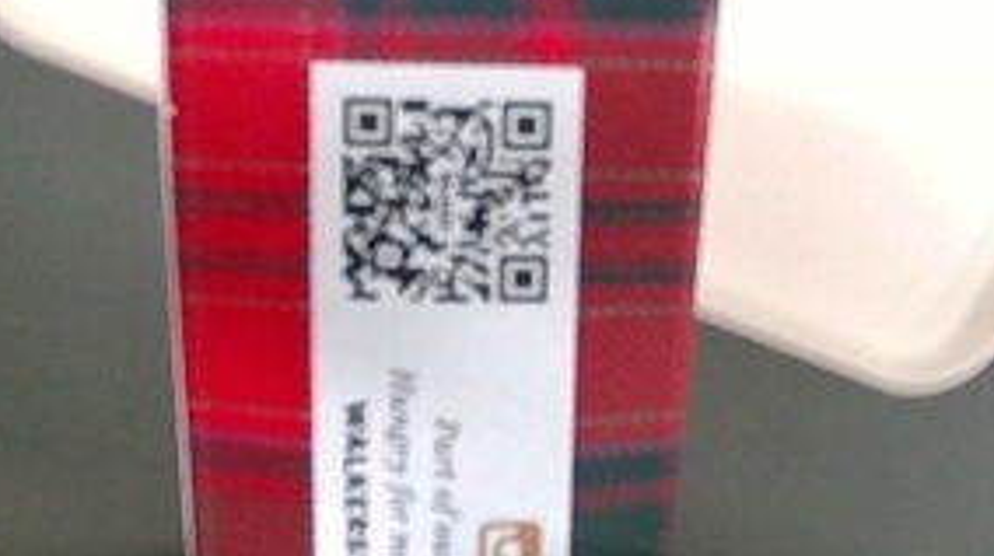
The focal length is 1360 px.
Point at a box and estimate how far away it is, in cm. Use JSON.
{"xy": [442, 36], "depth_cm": 10.0}
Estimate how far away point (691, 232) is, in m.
0.106
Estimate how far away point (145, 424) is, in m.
0.448
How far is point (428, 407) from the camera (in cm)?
10.7
